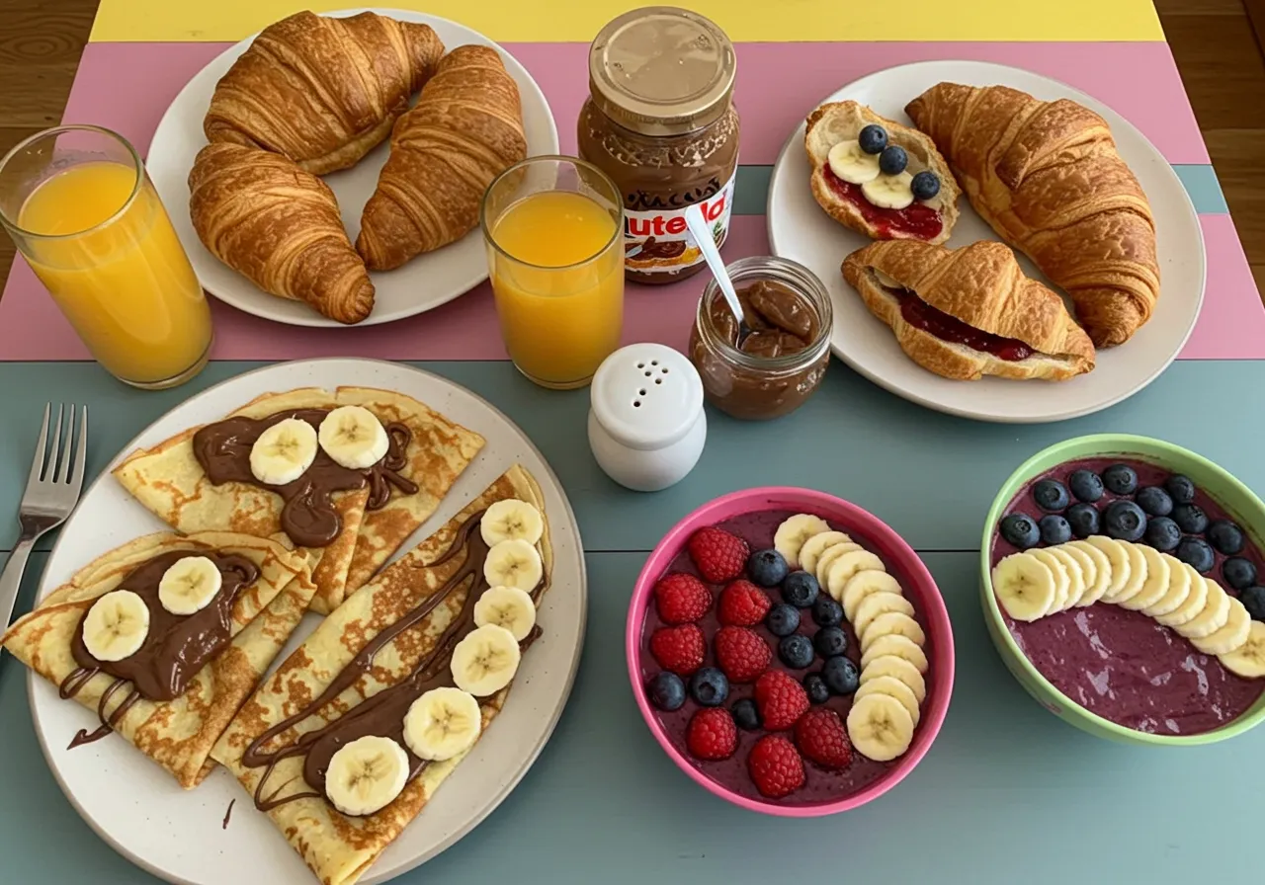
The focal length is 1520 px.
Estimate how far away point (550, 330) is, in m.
0.777
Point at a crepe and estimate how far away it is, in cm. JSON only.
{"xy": [263, 509], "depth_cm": 77.4}
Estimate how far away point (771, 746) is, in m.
0.684
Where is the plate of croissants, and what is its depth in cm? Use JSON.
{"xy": [992, 239], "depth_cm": 87.1}
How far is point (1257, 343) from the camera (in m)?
0.838
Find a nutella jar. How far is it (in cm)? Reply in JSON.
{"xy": [663, 133], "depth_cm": 74.2}
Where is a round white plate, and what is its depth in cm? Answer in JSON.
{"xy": [992, 395], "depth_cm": 80.4}
